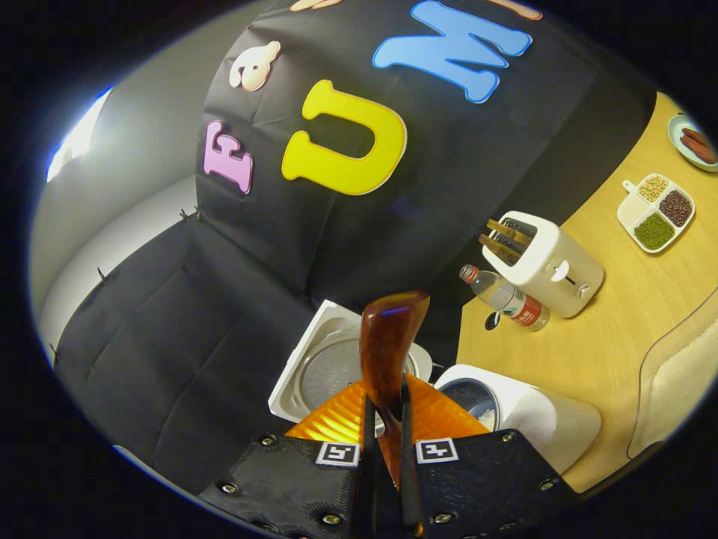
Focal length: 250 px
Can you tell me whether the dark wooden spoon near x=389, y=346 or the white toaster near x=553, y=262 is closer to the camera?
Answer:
The dark wooden spoon.
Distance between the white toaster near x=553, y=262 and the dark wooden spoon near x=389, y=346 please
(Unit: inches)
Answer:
13.3 inches.
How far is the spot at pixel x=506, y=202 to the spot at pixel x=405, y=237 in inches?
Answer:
12.0 inches.
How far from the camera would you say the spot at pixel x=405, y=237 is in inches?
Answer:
26.6 inches.
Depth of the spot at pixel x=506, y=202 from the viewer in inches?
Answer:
19.2 inches.
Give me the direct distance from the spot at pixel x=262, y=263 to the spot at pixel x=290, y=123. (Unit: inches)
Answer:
27.6 inches.
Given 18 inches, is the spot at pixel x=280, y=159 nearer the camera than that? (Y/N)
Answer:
N.
